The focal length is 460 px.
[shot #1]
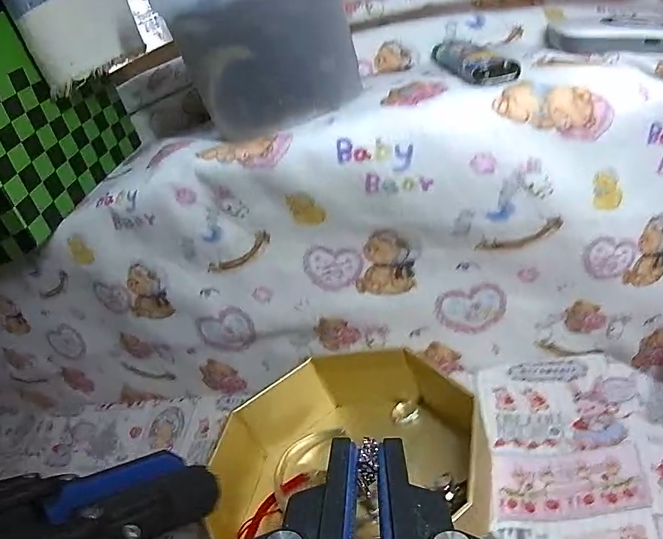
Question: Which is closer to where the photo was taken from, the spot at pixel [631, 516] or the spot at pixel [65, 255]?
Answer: The spot at pixel [631, 516].

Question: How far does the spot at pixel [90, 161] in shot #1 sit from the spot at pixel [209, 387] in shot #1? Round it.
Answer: 16 cm.

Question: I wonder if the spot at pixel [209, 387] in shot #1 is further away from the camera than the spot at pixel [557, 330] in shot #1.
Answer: Yep.

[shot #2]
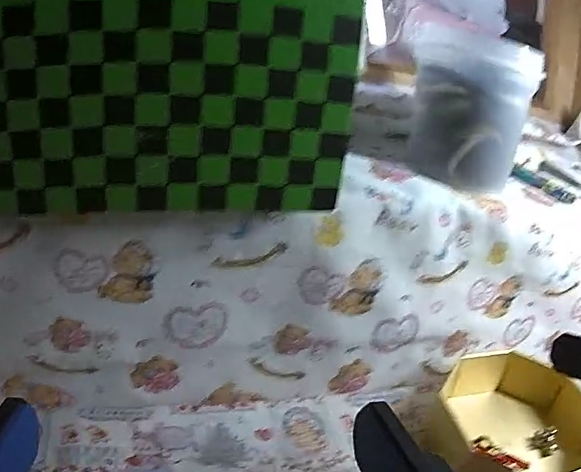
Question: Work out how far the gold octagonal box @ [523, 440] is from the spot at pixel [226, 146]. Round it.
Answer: 28 cm.

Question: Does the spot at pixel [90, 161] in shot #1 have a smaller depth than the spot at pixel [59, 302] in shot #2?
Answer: Nope.

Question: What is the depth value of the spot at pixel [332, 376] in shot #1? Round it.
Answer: 23 cm.

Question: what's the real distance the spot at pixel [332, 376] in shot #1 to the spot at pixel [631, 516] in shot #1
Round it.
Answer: 16 cm.

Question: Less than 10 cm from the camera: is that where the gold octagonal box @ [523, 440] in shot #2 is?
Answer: Nope.

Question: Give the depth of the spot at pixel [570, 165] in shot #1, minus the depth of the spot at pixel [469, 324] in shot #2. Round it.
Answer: -16 cm.

